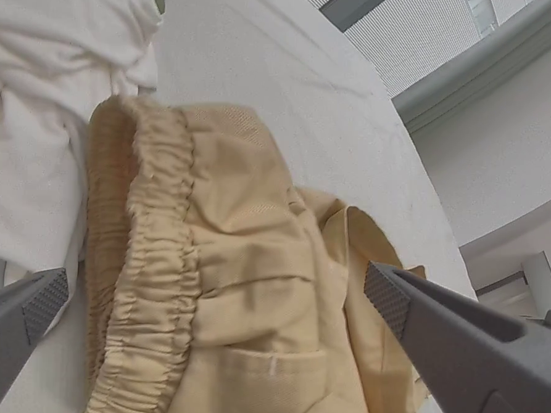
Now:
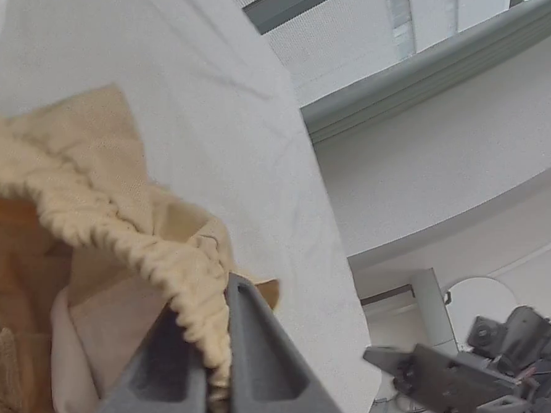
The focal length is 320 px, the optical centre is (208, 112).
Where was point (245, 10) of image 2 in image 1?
[323, 12]
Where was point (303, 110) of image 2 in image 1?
[394, 101]
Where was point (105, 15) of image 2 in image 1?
[224, 44]
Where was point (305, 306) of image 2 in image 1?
hidden
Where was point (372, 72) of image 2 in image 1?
[457, 52]
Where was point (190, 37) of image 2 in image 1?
[290, 50]
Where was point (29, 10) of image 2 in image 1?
[169, 51]
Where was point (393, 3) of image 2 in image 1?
out of view
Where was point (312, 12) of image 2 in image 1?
[388, 2]
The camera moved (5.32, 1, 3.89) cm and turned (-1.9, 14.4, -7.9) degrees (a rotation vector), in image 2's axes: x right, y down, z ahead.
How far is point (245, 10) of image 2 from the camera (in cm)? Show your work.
Match in image 1: (323, 12)
Lens distortion: too large to triangulate
Depth by eye ≈ 149.2 cm
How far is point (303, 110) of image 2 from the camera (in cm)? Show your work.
Match in image 1: (394, 101)
Lens distortion: too large to triangulate
Depth by eye ≈ 190.2 cm
